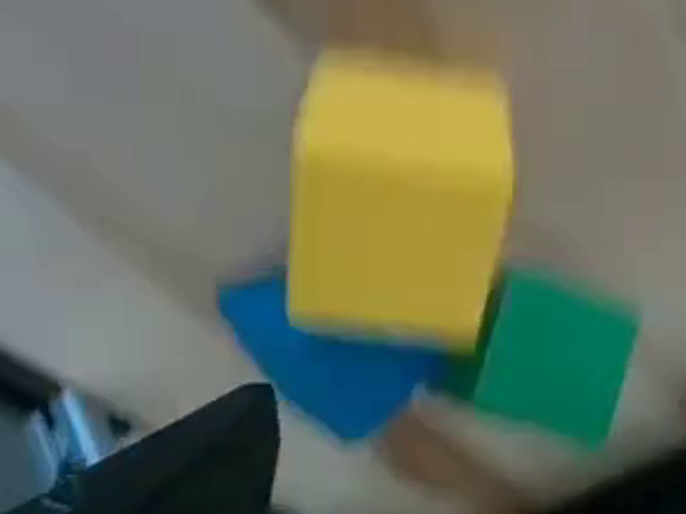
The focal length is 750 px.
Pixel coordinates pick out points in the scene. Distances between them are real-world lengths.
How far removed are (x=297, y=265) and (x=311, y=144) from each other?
0.80 inches

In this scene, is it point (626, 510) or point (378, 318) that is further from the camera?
point (626, 510)

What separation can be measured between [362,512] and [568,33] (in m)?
0.141

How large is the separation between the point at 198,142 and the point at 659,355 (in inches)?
4.17

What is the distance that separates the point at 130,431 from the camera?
19.0 centimetres

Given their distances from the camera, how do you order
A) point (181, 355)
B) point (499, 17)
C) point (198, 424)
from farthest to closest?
point (181, 355) → point (499, 17) → point (198, 424)

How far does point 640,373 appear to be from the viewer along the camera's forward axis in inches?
6.41

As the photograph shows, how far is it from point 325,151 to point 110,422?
4.17 inches

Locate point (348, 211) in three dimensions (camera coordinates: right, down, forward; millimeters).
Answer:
(1, -7, 115)

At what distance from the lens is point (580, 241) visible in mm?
143

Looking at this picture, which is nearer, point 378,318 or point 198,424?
point 198,424

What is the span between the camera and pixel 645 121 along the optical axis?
0.414ft

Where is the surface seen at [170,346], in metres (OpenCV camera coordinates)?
(-0.037, 0.020, 0.174)

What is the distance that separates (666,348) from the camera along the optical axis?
158 millimetres

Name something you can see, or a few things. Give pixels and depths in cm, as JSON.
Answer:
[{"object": "yellow block", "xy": [402, 228], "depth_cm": 11.6}, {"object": "green block", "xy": [557, 357], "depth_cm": 14.7}, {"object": "blue block", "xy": [332, 373], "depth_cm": 15.8}]

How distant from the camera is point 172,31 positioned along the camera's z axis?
12.8 centimetres

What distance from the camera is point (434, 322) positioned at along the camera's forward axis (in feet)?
0.411

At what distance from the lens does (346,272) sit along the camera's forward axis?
4.77 inches
